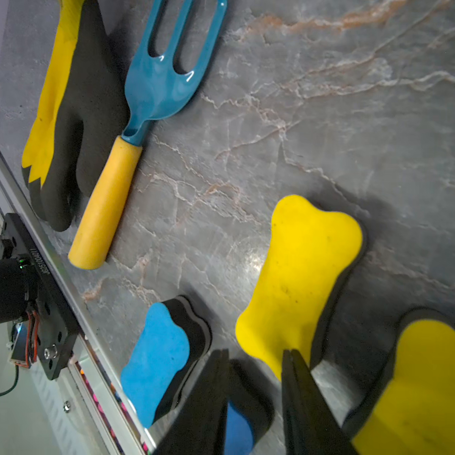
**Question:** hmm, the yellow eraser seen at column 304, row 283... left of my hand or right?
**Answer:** right

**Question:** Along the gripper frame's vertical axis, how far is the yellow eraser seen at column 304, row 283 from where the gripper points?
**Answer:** up by 23 mm

